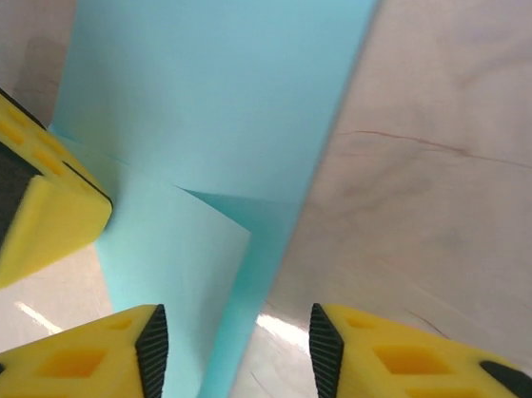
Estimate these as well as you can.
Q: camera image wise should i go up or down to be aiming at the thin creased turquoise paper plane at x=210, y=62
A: up
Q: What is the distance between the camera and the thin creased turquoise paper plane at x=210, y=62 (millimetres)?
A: 114 mm
